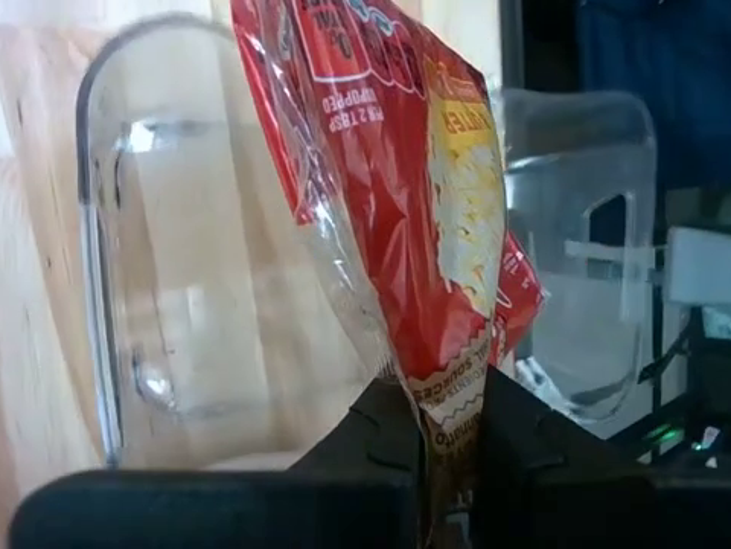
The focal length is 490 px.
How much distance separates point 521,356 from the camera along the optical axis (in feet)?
1.19

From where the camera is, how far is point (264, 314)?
262 mm

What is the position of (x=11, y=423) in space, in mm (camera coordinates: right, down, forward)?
(-149, 63, 213)

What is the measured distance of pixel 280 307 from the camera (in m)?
0.27

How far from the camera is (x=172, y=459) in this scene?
24.8 centimetres

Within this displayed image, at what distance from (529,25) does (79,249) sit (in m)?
0.30

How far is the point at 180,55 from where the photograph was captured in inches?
8.98

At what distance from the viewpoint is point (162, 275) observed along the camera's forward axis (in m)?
0.23

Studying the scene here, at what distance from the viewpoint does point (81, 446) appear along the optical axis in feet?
0.75

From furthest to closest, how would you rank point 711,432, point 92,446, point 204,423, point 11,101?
point 711,432
point 204,423
point 92,446
point 11,101

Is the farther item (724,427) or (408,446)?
(724,427)

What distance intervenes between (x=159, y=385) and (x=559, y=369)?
0.27 m

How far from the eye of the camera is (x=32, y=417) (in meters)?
0.22

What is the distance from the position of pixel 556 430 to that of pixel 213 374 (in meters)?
0.21

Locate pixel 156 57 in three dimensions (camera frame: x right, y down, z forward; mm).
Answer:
(-93, -96, 223)

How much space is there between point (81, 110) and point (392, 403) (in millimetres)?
204

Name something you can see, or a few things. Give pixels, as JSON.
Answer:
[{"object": "bag", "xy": [402, 182]}]

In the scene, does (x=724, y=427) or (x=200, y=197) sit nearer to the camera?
(x=200, y=197)
